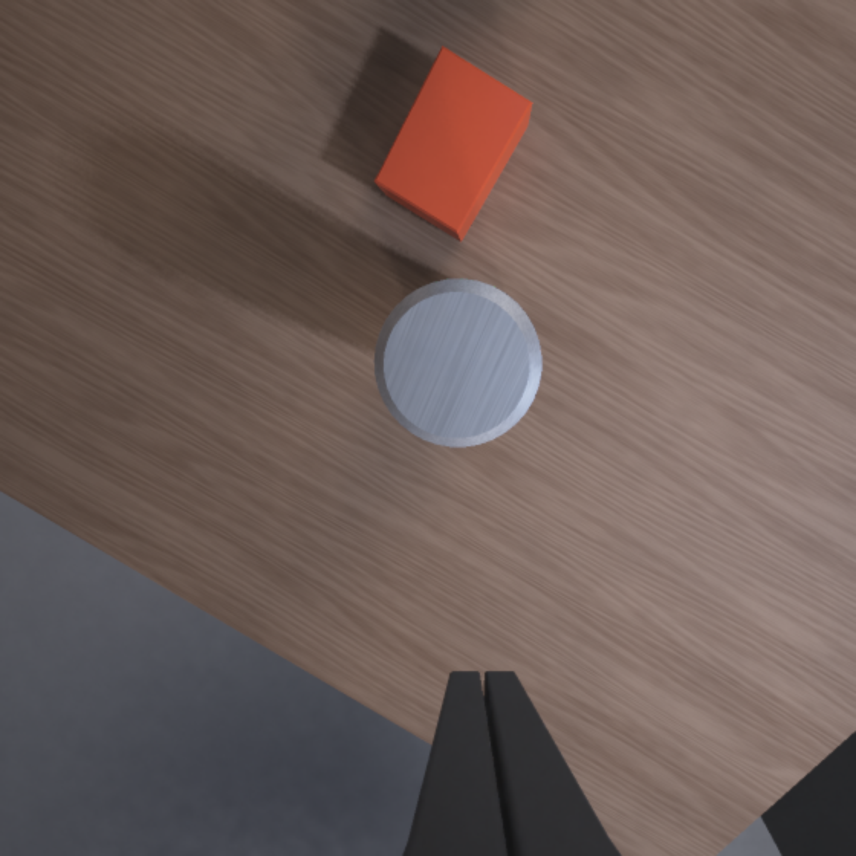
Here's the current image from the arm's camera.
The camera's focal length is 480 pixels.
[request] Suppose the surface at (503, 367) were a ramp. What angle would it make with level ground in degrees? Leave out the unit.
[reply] 0
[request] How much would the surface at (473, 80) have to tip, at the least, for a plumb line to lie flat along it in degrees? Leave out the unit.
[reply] 89
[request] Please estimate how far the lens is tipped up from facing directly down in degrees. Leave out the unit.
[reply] 15
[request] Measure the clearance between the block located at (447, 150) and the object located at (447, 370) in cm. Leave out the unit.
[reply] 3
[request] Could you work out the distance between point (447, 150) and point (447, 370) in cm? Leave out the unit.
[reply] 14
